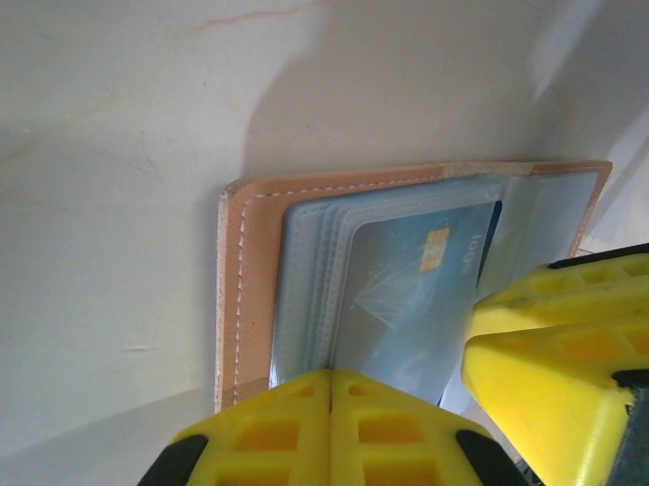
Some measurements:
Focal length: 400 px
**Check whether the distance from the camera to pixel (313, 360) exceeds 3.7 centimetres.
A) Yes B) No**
A)

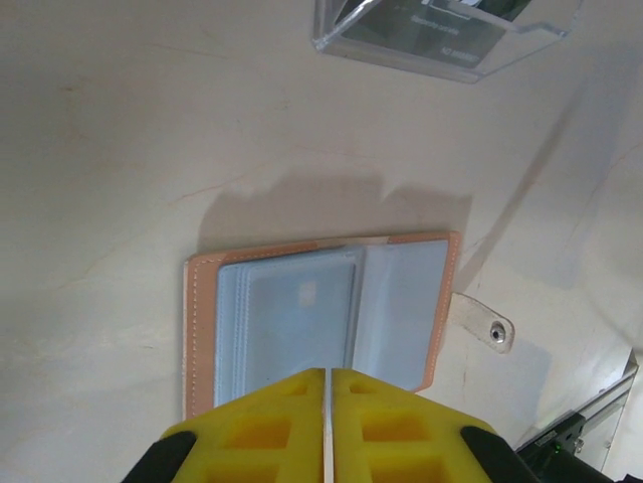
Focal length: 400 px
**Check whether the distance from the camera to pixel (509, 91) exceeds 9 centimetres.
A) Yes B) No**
A)

